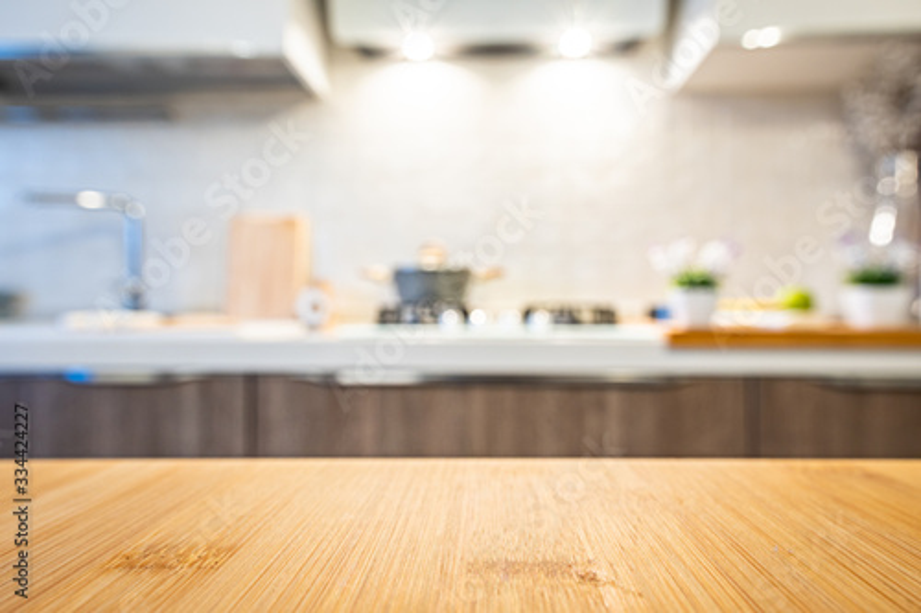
What's the as-the-crow-flies distance from the cabinet handle seen at (477, 378) to the kitchen faucet seen at (129, 232) in meters? Return JSON.
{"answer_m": 0.95}
How far off is the white flower pot seen at (875, 306) from whoever took this picture in meters? Return JSON.
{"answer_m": 1.99}
How far would I have to move to get from the white flower pot seen at (875, 306) to the stainless steel pot seen at (431, 278) in a straight line in meters? Return JSON.
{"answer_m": 0.85}
Does the kitchen faucet lie farther from the camera than the wooden cabinet panel seen at (500, 418)? Return JSON.
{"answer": true}
I'd like the distance from the camera to the stainless steel pot seen at (431, 278). (in meters) Return JSON.
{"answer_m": 2.14}
What's the z-distance of the cabinet handle seen at (477, 378) from the camera in meters? Return JSON.
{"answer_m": 1.93}
